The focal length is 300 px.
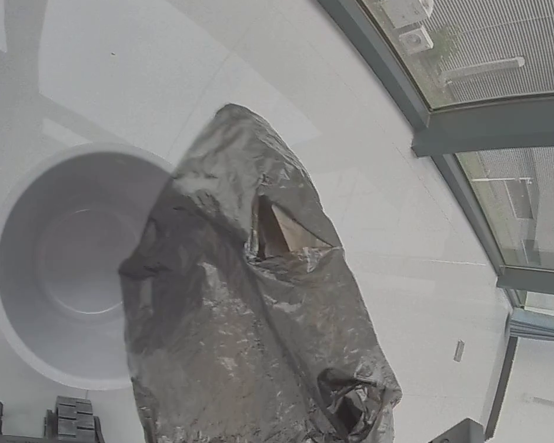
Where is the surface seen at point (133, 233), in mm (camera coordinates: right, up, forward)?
(-206, -10, 442)

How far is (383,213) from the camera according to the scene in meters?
0.869

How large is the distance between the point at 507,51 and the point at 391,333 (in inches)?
35.65

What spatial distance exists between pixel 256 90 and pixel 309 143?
0.535 ft

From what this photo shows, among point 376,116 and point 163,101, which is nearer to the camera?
point 163,101

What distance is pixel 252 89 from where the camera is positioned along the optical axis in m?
0.620

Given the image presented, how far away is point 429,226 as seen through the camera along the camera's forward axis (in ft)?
3.435

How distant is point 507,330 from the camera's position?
1929 mm

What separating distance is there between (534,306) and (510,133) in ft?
6.918

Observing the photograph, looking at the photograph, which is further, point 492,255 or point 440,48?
point 492,255

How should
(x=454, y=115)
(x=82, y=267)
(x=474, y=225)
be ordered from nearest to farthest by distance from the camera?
(x=82, y=267)
(x=454, y=115)
(x=474, y=225)

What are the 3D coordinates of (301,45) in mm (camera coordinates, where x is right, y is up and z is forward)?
(39, 410, 700)

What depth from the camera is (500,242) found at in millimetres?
1446

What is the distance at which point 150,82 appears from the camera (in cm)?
50.8

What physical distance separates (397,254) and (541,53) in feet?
2.359

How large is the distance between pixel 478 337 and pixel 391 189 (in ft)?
4.266

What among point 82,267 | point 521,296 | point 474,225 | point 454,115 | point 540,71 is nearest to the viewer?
point 82,267

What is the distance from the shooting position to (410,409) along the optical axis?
38.34 inches

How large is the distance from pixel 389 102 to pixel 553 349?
8.404 ft

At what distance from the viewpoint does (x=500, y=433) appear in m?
1.761

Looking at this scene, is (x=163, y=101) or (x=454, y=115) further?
(x=454, y=115)

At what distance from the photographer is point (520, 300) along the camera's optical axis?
6.257 feet

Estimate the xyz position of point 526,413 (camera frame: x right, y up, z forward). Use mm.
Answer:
(2107, -1582, 1687)
